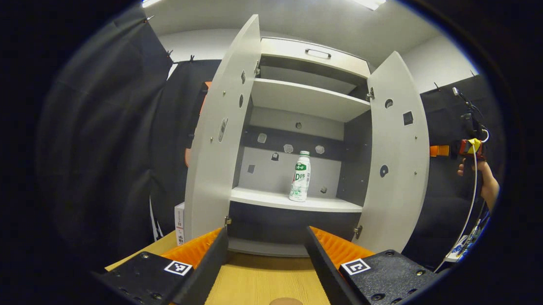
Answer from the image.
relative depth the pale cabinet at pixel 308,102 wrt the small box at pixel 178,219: 7.1 inches
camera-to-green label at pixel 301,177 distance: 21.6 inches
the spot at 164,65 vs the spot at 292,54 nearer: The spot at 292,54
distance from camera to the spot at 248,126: 29.9 inches
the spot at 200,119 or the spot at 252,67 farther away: The spot at 252,67
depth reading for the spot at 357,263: 2.4 inches
